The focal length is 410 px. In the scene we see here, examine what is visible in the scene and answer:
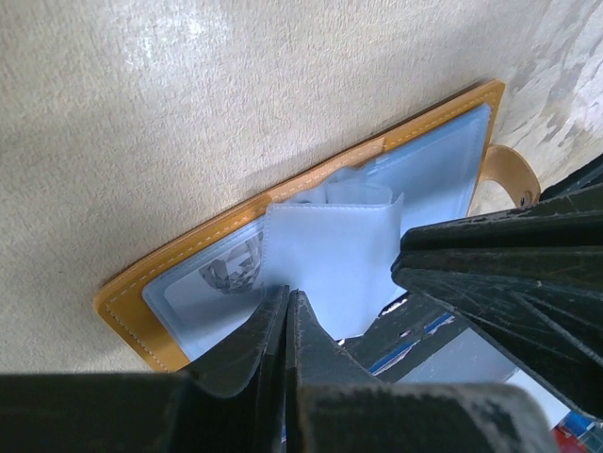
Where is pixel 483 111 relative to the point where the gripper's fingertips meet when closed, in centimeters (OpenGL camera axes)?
(7.3, 6.8, -0.1)

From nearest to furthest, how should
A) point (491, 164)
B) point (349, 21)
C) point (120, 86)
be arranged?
1. point (120, 86)
2. point (349, 21)
3. point (491, 164)

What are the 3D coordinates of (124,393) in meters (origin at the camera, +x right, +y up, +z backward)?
(-0.014, -0.013, -0.032)

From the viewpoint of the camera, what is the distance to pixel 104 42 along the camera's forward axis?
0.256 ft

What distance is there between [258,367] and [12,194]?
6.2 cm

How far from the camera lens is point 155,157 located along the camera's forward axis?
0.098m

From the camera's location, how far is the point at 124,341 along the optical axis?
120 mm

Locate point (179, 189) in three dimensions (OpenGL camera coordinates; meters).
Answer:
(-0.032, 0.010, -0.107)

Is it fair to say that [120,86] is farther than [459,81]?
No

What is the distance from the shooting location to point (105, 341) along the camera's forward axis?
125 millimetres

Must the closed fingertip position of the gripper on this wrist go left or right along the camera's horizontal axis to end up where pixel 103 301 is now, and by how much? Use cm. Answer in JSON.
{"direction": "left", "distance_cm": 4.9}

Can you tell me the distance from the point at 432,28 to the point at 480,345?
0.354m

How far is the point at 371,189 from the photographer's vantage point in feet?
0.443

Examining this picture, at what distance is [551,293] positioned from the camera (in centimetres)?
10.8

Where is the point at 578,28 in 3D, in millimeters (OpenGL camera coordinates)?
(120, 86, -171)

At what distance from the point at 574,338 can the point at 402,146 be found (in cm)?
7.8

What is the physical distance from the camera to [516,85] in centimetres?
17.0

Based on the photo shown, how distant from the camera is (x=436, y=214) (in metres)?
0.175

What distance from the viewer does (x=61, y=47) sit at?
0.075 metres

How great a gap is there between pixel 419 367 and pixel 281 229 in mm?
250

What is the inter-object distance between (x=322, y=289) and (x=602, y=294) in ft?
0.277

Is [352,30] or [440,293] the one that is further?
[440,293]

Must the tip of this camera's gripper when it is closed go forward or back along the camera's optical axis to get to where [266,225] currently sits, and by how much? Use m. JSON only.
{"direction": "back", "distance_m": 0.022}

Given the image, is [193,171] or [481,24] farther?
[481,24]

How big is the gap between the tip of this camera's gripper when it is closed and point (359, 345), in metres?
0.106

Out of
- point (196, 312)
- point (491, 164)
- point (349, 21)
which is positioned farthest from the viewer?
point (491, 164)

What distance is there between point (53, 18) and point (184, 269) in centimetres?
6.8
